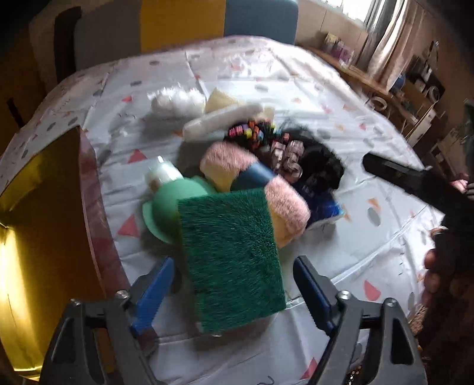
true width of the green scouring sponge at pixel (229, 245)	6.0cm
